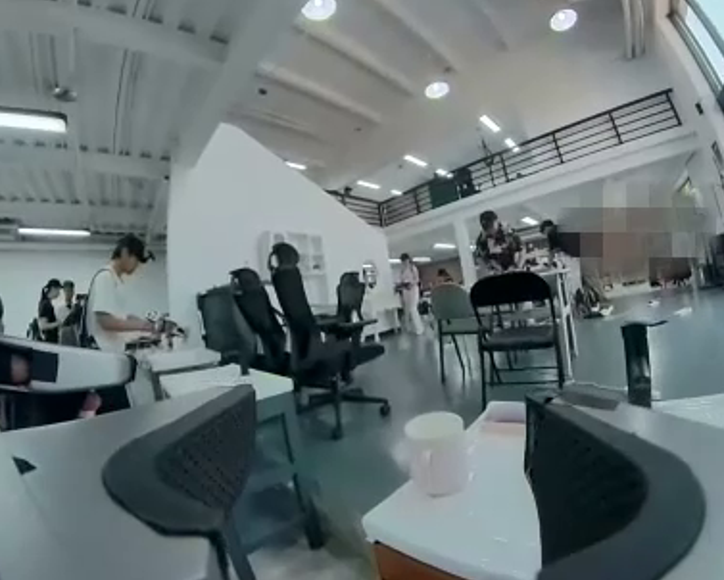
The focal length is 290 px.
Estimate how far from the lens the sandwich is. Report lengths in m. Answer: can't see any sandwich
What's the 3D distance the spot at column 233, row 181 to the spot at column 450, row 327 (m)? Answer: 2.99
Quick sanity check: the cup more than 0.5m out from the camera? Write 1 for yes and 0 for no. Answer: 0
